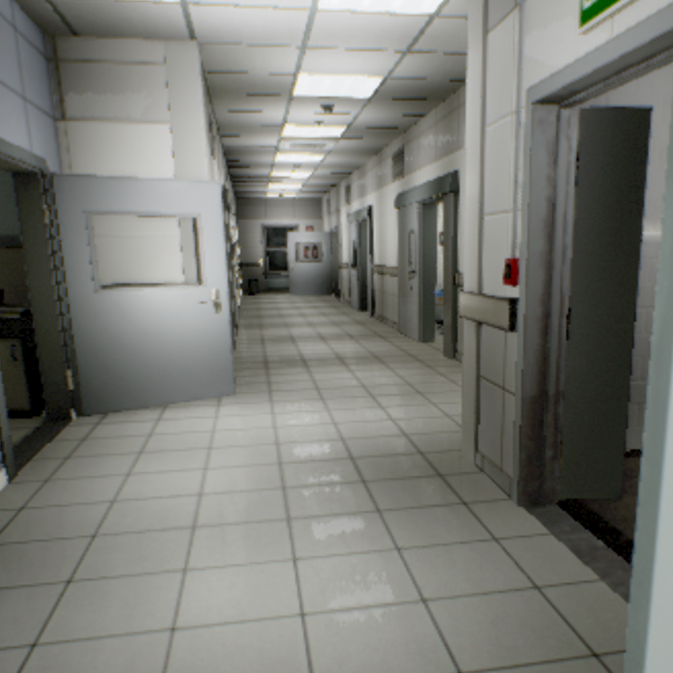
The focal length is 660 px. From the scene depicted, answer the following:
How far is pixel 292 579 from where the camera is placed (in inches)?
111

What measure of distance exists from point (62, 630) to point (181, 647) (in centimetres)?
51

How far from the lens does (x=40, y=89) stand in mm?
5998

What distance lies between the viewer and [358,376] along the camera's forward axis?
7.68m

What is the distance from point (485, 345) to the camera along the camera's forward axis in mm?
4106

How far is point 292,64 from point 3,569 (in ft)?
18.9

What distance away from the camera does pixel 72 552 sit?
126 inches

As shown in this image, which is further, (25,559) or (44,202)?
(44,202)

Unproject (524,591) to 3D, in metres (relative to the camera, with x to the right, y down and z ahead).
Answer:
(0.80, 1.09, 2.61)

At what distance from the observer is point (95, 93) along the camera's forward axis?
6.47 metres

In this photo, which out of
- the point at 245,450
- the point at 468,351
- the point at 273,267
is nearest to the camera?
the point at 468,351

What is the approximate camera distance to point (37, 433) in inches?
213

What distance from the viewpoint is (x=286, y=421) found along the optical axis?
223 inches

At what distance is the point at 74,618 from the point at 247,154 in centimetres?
1190

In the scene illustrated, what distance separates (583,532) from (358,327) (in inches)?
387

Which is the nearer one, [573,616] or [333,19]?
[573,616]

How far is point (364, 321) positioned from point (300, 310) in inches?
129

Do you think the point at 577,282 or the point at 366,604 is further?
the point at 577,282

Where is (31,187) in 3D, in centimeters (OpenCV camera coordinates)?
(-243, -115, 571)

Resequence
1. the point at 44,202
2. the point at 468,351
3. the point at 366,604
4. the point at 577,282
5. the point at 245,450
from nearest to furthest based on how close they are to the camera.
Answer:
the point at 366,604 → the point at 577,282 → the point at 468,351 → the point at 245,450 → the point at 44,202

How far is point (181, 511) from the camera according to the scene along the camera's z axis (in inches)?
145

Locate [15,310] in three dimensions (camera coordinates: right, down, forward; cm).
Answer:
(-273, -17, 594)

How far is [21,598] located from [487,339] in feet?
9.32
